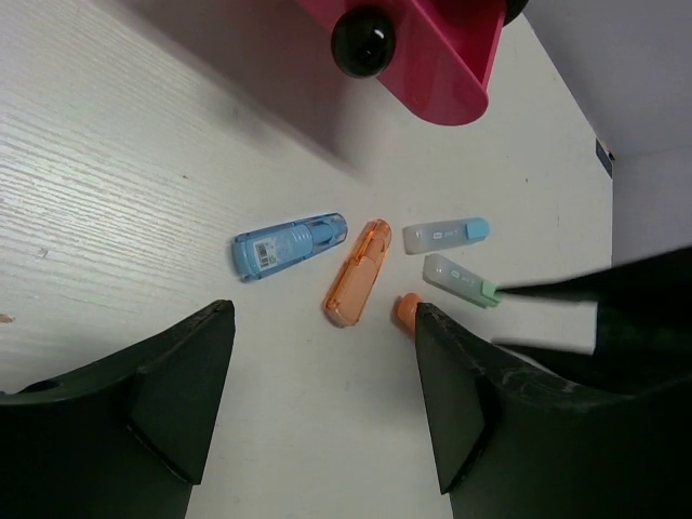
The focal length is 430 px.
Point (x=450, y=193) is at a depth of 40.1 centimetres.
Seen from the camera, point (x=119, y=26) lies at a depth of 20.2 centimetres.
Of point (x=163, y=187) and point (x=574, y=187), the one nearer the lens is point (x=163, y=187).
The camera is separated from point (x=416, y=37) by 20.2 centimetres.
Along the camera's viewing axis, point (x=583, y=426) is 4.8 centimetres out.
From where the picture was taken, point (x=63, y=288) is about 18.1 centimetres away.
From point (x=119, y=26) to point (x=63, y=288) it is 12.7 centimetres.
